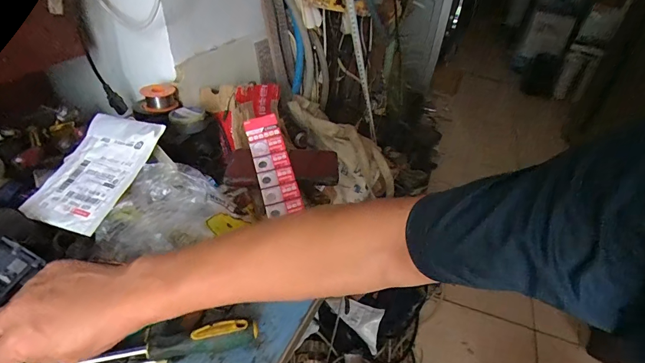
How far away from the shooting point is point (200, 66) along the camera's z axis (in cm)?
73.5

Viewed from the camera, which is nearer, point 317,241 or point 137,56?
point 317,241

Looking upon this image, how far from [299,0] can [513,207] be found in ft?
2.50

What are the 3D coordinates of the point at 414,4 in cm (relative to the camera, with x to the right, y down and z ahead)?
(44.6, -85.9, 174.6)

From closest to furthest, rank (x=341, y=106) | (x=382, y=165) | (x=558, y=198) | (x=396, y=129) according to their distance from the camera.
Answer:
(x=558, y=198)
(x=382, y=165)
(x=341, y=106)
(x=396, y=129)

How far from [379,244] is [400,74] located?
1302 mm

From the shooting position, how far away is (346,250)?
1.029 ft

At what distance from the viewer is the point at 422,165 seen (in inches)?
63.34

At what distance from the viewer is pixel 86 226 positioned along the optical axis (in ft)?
1.42

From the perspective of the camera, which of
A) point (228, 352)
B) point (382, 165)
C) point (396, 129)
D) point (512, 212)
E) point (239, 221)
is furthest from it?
point (396, 129)

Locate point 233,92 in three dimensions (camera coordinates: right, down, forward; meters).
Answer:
(-0.161, -0.162, 0.672)

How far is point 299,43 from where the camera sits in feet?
2.91

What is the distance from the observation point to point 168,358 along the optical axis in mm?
390

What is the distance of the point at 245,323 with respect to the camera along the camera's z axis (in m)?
0.40

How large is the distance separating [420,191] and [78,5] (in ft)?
3.30

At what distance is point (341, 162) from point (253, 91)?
0.23 meters

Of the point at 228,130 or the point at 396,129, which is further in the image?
the point at 396,129

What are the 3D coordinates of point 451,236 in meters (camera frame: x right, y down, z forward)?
(0.097, 0.041, 0.268)

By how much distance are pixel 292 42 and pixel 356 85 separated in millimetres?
280

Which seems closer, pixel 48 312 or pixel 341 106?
pixel 48 312

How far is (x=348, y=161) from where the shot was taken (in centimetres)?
77.0

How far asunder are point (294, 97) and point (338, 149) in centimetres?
19.3

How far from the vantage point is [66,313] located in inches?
12.62
